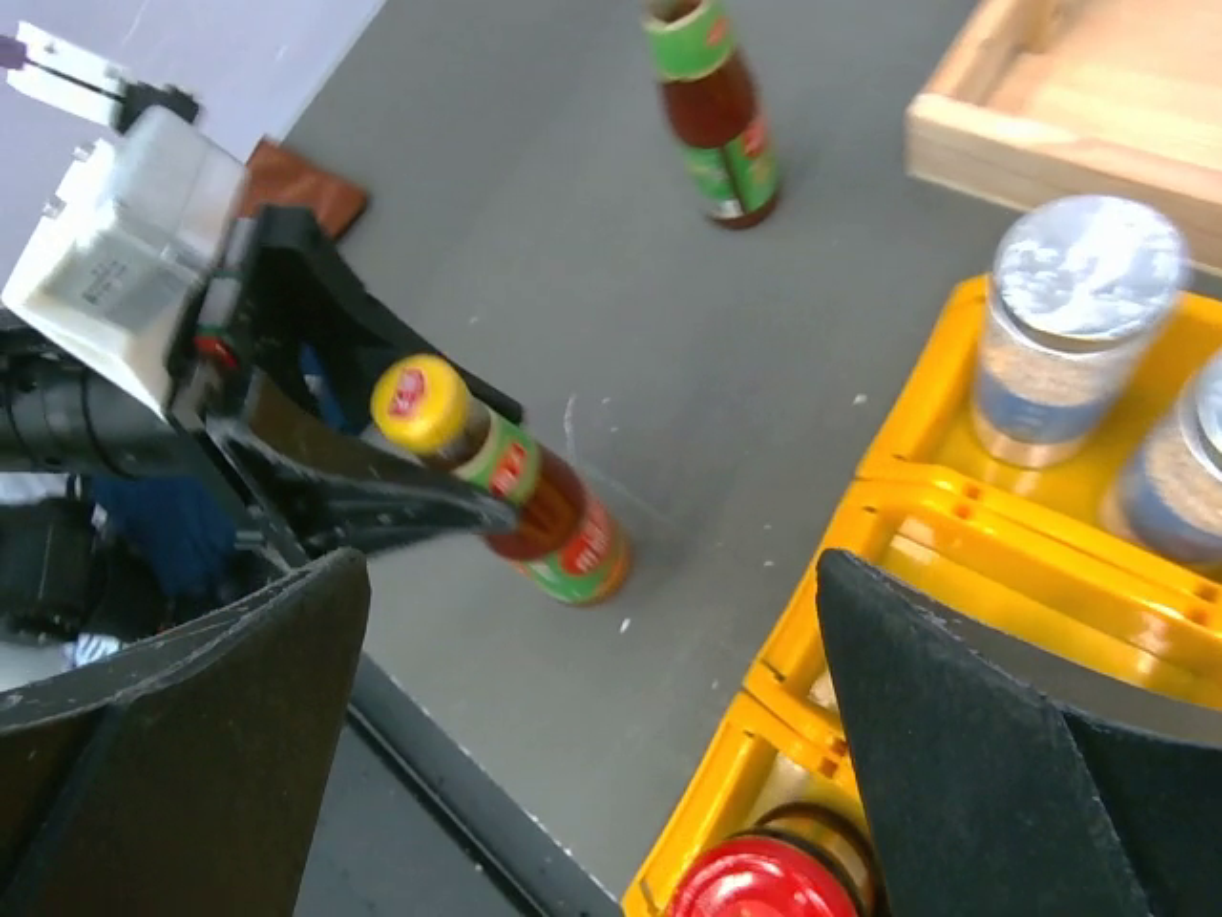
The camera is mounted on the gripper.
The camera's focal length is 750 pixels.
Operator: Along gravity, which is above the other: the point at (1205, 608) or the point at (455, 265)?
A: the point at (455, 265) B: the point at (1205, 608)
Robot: B
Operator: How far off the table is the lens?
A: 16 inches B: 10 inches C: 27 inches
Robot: A
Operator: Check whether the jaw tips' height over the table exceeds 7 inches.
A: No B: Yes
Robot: B
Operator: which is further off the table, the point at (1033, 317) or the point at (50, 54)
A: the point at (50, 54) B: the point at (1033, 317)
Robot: A
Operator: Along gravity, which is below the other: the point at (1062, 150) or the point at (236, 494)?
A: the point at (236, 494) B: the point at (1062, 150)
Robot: B
